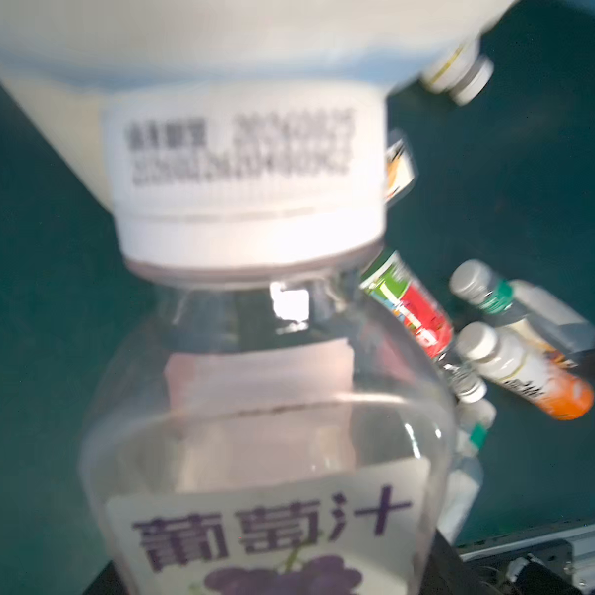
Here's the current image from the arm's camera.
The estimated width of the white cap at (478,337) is 1.8 inches.
